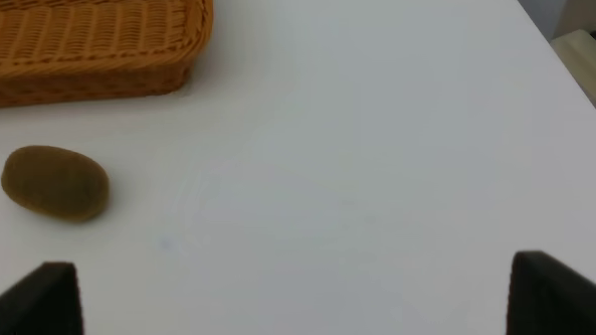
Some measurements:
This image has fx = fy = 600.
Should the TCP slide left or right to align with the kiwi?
The kiwi? left.
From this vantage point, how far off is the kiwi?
It's 43.0cm away.
